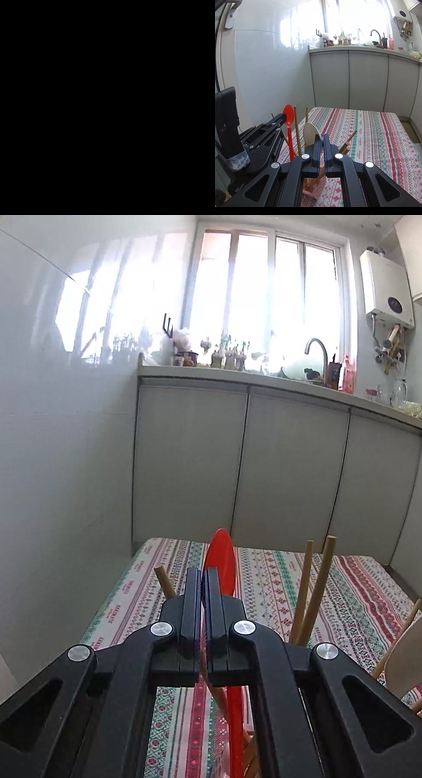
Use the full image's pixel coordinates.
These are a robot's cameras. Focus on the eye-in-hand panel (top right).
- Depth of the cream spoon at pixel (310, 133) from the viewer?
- 128 mm
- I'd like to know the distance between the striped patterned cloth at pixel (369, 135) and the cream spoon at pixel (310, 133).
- 376 mm
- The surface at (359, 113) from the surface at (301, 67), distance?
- 640 mm
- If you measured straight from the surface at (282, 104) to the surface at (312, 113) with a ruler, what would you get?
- 233 mm
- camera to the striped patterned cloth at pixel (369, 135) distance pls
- 392 mm
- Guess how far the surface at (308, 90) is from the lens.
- 1035 mm
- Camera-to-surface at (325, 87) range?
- 1073 mm
